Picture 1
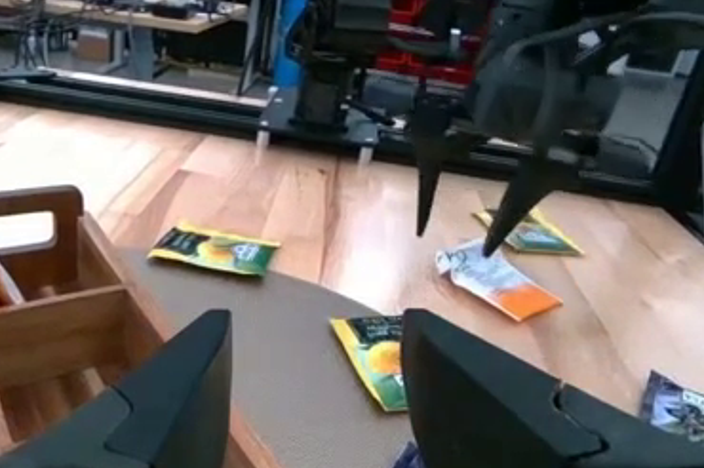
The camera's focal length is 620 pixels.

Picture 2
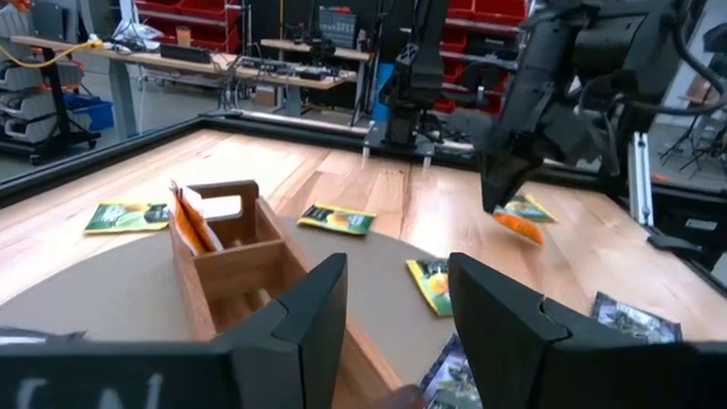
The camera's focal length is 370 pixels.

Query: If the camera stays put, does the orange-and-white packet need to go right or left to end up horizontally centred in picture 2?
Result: Right.
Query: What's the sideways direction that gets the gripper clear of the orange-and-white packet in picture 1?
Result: Left.
